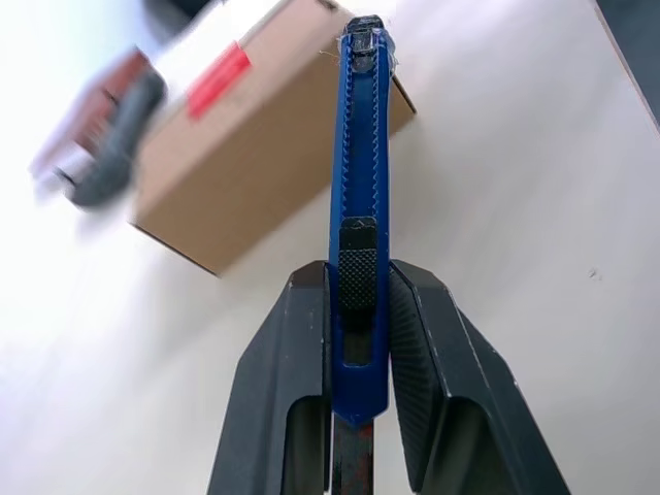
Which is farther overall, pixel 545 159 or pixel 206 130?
pixel 206 130

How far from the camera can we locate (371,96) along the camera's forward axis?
11.2 centimetres

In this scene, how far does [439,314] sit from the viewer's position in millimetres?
70

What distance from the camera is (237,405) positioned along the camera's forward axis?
2.37 inches

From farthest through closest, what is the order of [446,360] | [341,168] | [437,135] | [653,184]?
[437,135], [653,184], [341,168], [446,360]

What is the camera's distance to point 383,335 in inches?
3.24

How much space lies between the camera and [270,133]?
0.726 feet

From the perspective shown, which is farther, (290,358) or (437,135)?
(437,135)

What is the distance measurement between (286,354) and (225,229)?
0.209 meters

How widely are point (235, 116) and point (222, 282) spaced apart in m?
0.113

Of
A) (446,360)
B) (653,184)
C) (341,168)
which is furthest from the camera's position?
(653,184)

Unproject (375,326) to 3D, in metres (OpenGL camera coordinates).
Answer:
(0.009, -0.016, -0.083)

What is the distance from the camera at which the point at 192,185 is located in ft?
0.765

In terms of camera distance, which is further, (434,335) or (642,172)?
(642,172)

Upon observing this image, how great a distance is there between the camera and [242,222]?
0.854ft

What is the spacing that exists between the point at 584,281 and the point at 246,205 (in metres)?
0.184

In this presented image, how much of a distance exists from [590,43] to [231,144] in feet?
0.634

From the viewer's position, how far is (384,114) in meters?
0.110

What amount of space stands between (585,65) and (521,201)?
86mm

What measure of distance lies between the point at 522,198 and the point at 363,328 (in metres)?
0.122

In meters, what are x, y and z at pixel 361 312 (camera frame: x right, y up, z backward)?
(0.006, -0.013, -0.083)

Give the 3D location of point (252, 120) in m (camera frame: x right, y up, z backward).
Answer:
(-0.041, 0.068, -0.215)

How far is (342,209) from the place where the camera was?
0.097 m
